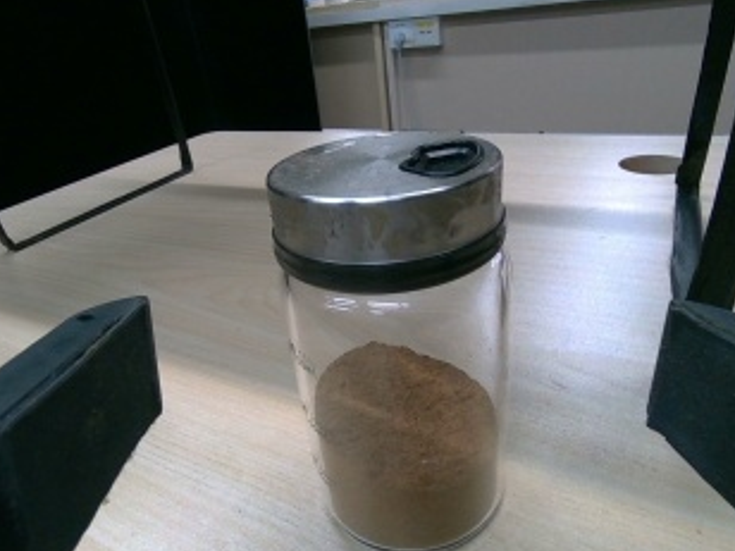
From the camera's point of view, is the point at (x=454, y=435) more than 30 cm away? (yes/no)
no
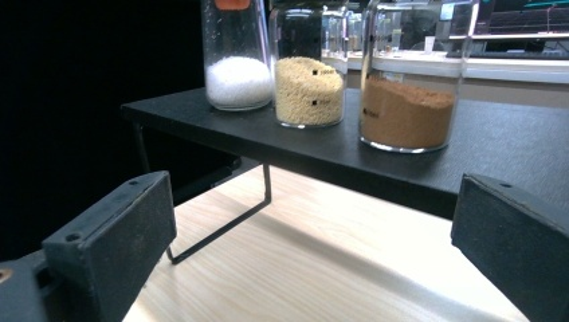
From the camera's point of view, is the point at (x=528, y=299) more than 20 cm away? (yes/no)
no
